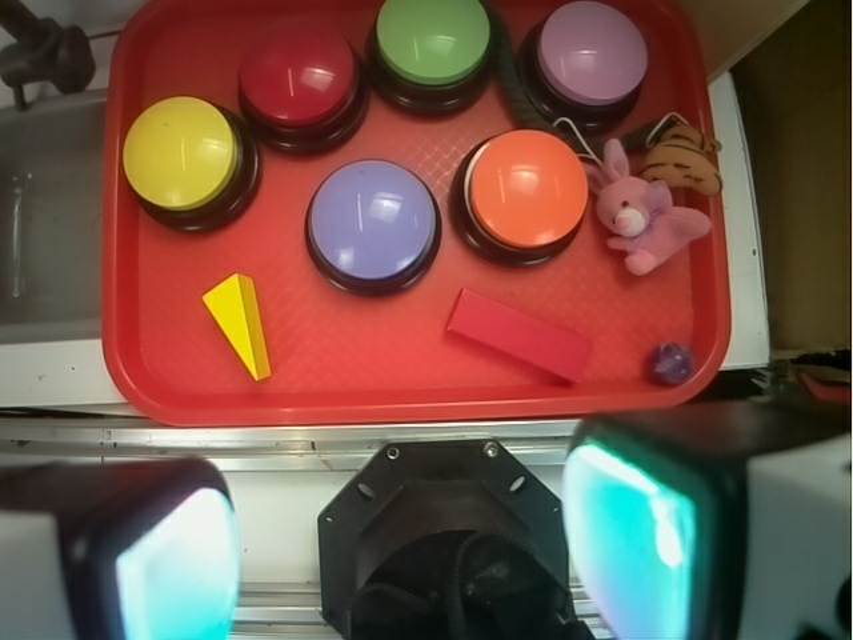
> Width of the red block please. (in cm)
2.7
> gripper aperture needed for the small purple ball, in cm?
2.8
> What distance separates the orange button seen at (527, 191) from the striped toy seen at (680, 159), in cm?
10.1
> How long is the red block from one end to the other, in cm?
8.6
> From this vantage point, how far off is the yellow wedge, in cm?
24.7
